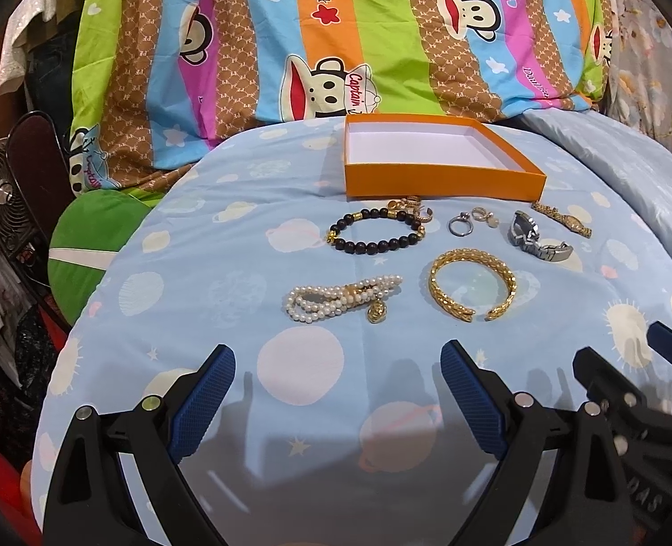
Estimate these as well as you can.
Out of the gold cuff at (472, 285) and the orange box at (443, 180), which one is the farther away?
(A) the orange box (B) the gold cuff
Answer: (A) the orange box
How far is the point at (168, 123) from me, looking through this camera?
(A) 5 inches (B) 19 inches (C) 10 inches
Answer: (B) 19 inches
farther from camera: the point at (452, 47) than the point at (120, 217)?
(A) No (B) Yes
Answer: (B) Yes
